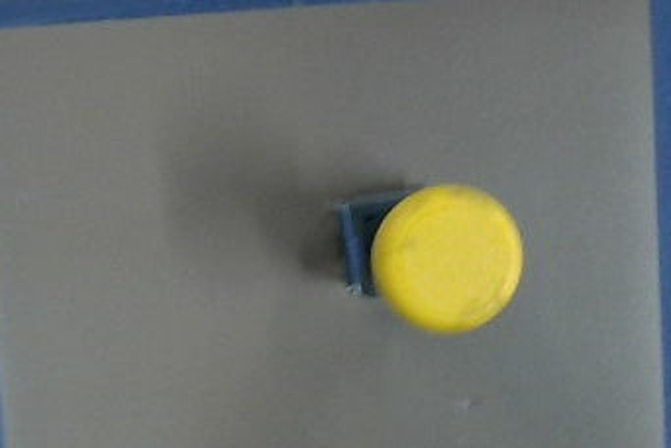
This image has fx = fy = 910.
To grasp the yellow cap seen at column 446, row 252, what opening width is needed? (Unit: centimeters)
3.8 cm.

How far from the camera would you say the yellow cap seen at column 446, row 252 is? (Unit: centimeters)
23.3 cm.

